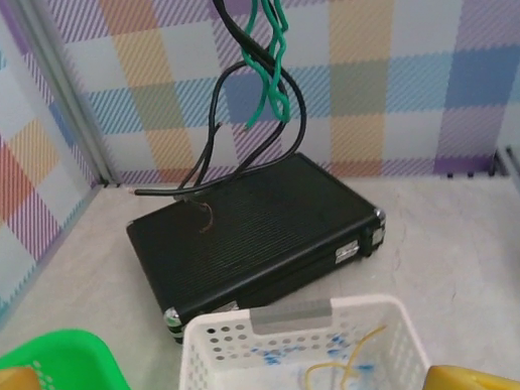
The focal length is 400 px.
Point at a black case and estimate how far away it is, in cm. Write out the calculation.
Pixel: (236, 247)
Edge pixels: (150, 283), (358, 195)
Size in pixels = √((358 - 150)² + (283 - 195)²) = 226 px
True size ≈ 28.7 cm
Depth = focal length × true size / size in pixels = 400 × 28.7 / 226 = 50.8 cm
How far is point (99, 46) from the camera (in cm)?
66.9
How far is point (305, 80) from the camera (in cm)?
63.8
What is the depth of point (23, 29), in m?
0.638
